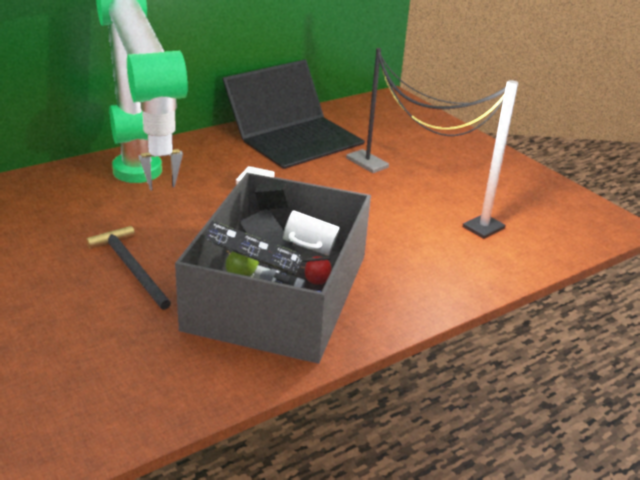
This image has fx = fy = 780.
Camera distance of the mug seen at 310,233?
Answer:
I'd say 1.69 m.
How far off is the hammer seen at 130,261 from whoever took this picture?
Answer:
Estimated at 1.76 m.
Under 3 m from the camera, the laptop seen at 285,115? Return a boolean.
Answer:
True
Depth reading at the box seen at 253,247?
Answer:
I'd say 1.52 m.
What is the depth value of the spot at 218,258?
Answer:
About 1.74 m from the camera.
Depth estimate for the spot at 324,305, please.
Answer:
About 1.47 m.
